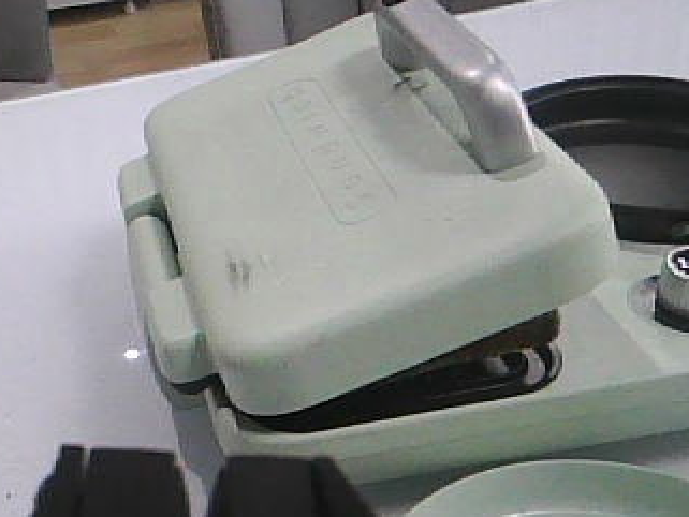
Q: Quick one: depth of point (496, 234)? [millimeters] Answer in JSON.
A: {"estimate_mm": 407}
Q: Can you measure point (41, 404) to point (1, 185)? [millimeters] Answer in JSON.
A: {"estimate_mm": 260}
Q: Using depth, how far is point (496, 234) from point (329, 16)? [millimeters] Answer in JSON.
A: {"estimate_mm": 1065}
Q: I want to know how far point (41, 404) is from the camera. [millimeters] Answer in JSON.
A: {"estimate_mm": 524}
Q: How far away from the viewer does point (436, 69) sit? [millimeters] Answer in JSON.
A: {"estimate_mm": 451}
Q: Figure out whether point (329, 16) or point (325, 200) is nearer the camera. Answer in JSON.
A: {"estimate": "point (325, 200)"}
